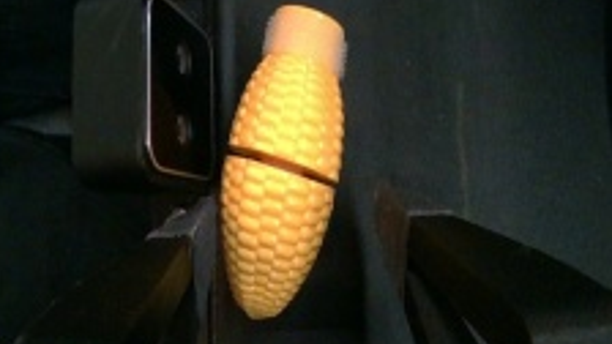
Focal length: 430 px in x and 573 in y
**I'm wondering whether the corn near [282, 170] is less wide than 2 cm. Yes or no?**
no

